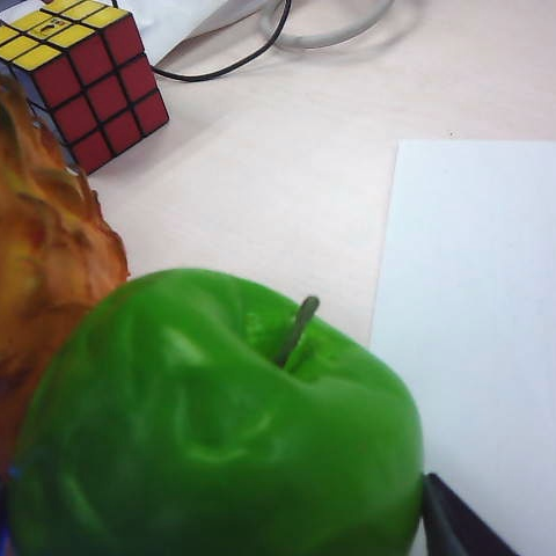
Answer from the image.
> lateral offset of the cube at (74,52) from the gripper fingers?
It's 78 mm to the left.
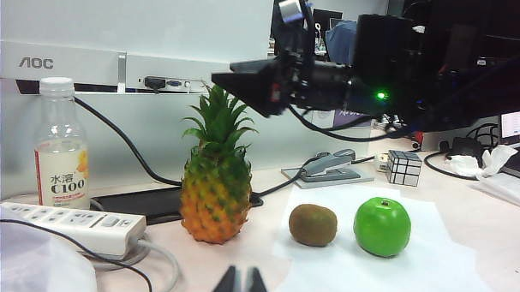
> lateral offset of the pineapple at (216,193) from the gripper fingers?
It's 81 mm to the left.
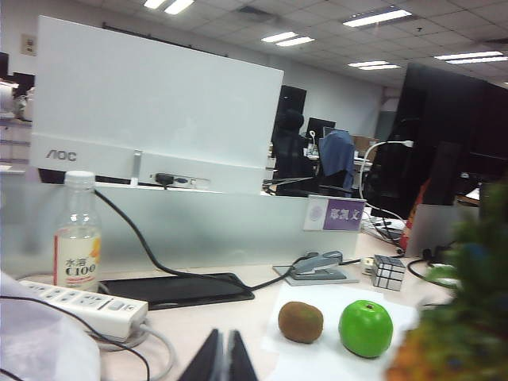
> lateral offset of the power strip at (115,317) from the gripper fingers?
It's 182 mm to the left.
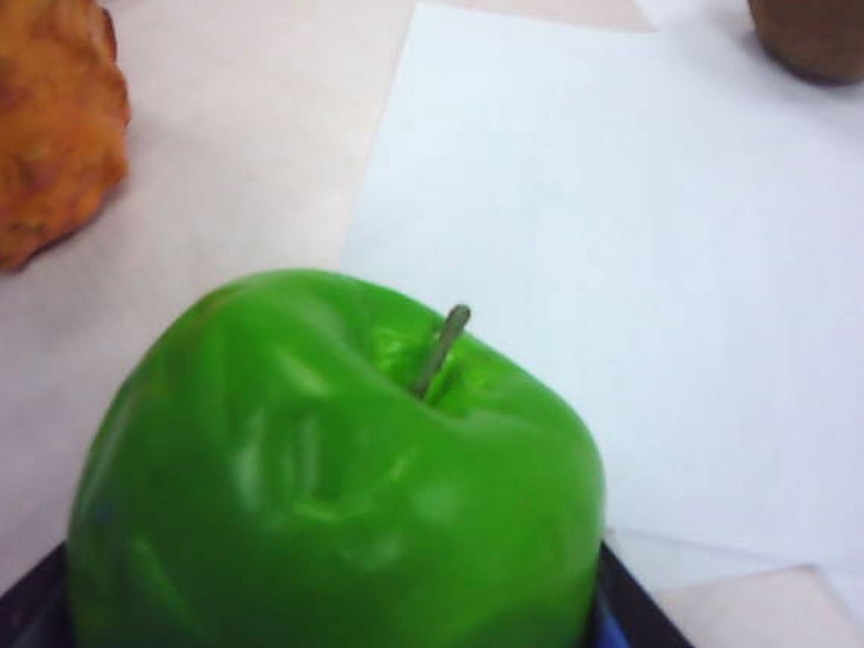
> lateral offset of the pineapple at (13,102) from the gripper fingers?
It's 75 mm to the left.
